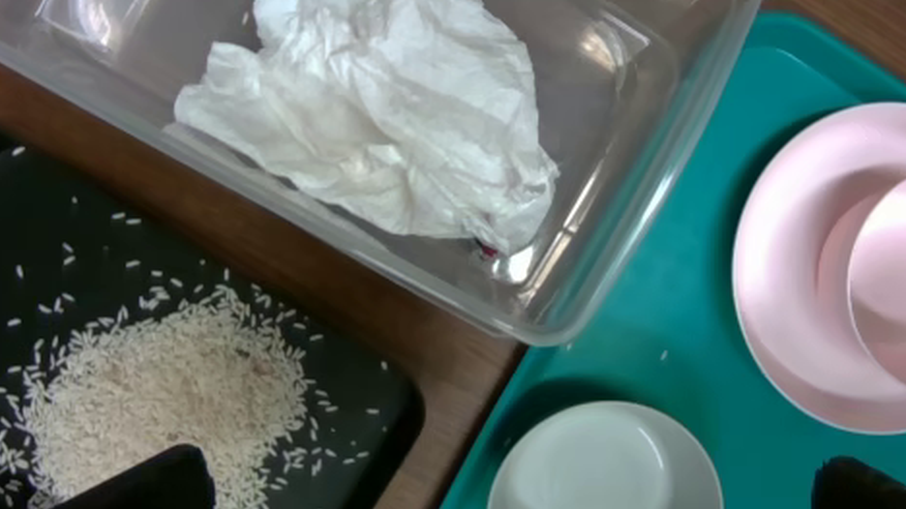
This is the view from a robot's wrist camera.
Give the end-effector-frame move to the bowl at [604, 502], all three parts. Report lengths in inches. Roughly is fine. Right: 2 in, then down: 8 in, then forward: 7 in
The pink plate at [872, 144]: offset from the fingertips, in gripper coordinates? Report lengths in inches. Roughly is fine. Right: 8 in, then down: 1 in, then forward: 11 in
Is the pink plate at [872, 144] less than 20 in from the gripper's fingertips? Yes
